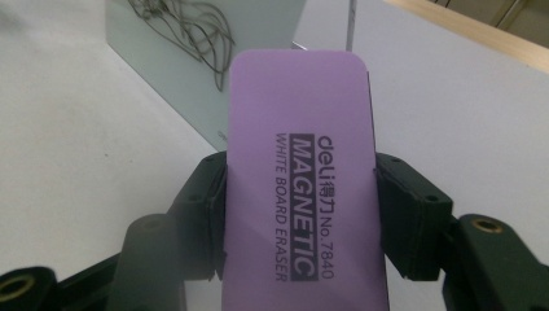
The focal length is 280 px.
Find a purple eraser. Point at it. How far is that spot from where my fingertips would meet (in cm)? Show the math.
Where the fingertips would meet: at (296, 171), depth ~ 11.2 cm
Purple eraser: at (306, 263), depth ~ 8.0 cm
Ahead = object depth - fingertip depth = 8.0 - 11.2 = -3.2 cm
Right of the fingertips ~ 0.0 cm
Down from the fingertips ~ 2.4 cm
Distance = sqrt(ahead**2 + right**2 + down**2) = sqrt((-3.2)**2 + 0.0**2 + 2.4**2) = 4.0 cm
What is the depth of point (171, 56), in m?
0.213
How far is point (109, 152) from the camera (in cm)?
20.3
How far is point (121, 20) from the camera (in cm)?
24.9
